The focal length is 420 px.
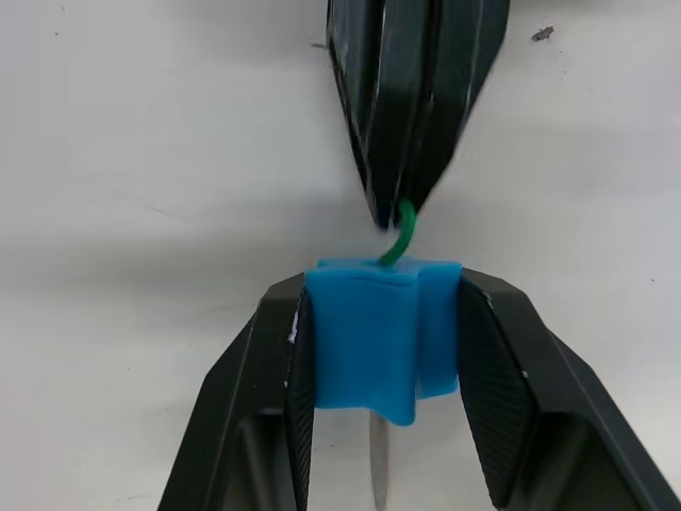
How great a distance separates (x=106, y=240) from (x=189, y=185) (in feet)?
0.078

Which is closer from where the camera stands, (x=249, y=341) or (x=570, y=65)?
(x=249, y=341)

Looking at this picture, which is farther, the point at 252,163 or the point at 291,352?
the point at 252,163

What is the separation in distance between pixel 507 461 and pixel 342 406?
0.109ft

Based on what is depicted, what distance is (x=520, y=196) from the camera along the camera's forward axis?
0.331 ft

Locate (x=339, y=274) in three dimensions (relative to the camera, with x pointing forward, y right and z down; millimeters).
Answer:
(81, 0, 4)

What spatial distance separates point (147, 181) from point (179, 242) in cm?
1.6

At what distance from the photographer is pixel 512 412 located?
62mm

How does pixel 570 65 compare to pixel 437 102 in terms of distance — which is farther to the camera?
pixel 570 65

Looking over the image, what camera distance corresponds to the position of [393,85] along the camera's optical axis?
0.233 feet

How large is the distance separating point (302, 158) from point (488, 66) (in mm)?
46

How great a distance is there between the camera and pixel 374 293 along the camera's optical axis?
0.081m

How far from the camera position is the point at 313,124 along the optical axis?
10.0 centimetres

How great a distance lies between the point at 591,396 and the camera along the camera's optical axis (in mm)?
60

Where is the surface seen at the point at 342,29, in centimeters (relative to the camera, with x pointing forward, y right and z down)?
(7.4, 0.0, -4.0)

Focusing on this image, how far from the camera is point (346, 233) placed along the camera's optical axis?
0.338ft

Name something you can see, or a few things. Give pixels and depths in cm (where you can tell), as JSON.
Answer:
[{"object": "lace", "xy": [399, 240]}, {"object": "blue block", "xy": [382, 332], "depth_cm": 8.2}]

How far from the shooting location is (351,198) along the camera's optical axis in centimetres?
10.2
